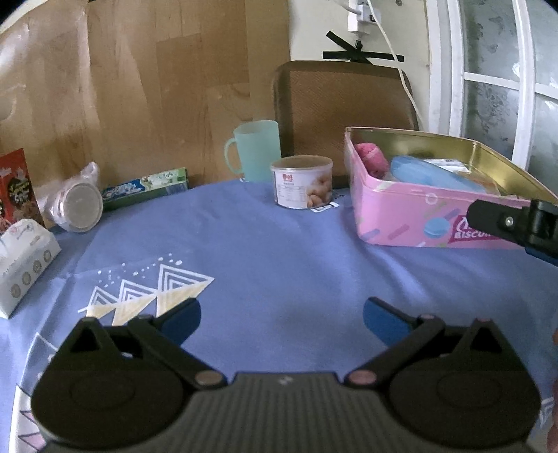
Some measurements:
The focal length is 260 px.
Need the farther of the nut can at (302, 181) and the teal mug at (256, 150) from the camera.
teal mug
How much farther from the camera is the toothpaste box at (146, 187) than the bagged jar at (78, 204)? Answer in inches. Digits only.
3.9
Pick the nearer of the pink soft cloth at (371, 159) and the blue case at (429, 172).
blue case
Depth estimate for the point at (314, 338), please. Answer in inches. Digits only.
6.7
Give me the depth of the point at (405, 167). Answer in inches. Digits only.
12.0
